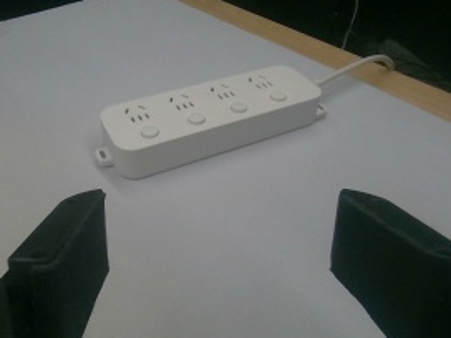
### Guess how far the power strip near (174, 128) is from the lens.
About 11.6 inches

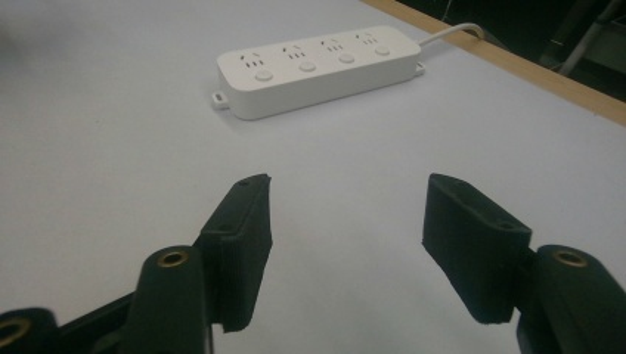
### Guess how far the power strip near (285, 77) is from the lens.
About 11.0 inches

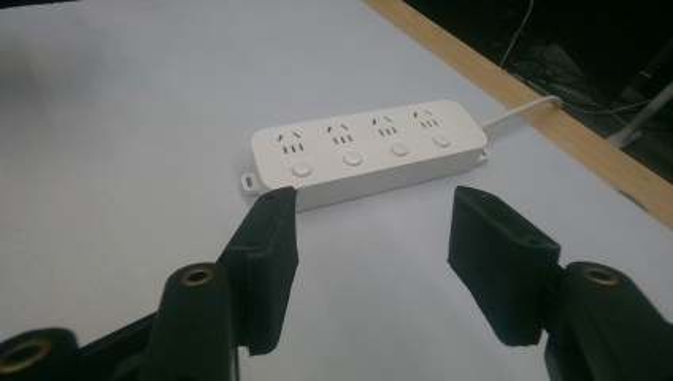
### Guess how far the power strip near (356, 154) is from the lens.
About 10.8 inches

